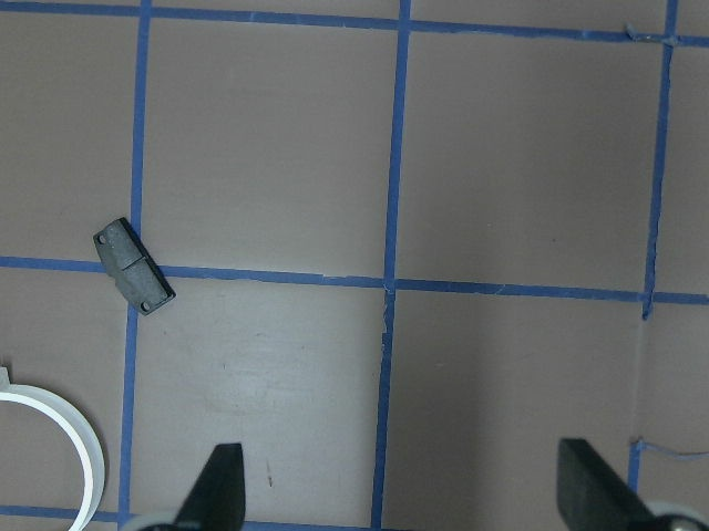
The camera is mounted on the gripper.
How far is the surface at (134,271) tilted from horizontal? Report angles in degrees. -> 3 deg
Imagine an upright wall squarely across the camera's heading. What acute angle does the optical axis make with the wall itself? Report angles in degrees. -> 2 deg
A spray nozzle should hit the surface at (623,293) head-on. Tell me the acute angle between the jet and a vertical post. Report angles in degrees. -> 0 deg
